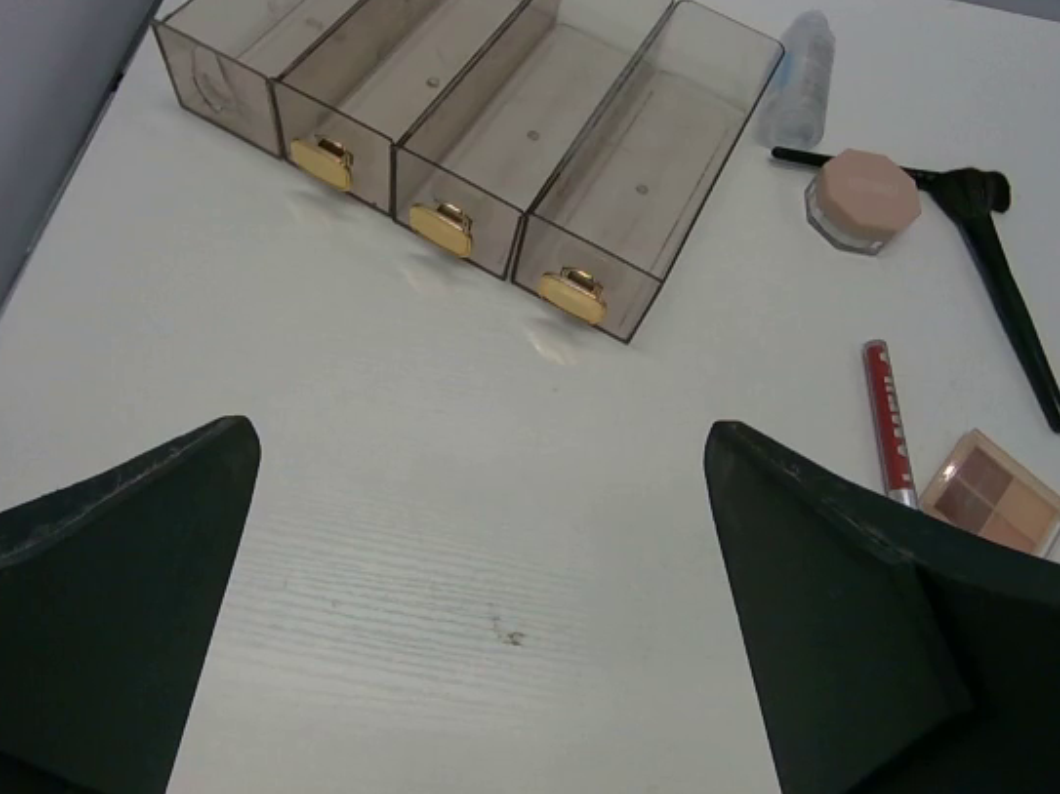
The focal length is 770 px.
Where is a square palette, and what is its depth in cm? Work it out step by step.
Position in the image: (982, 490)
Endpoints: (944, 466), (1054, 543)
Size in pixels = √((1054 - 944)² + (543 - 466)²) = 134 px
Real size ≈ 6.9 cm
Distance from the camera = focal length × real size / size in pixels = 770 × 6.9 / 134 = 39.6 cm
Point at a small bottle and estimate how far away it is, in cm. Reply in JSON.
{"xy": [793, 110], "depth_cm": 54.2}
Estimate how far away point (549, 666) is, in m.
0.350
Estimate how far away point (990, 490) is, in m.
0.415
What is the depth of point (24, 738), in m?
0.079
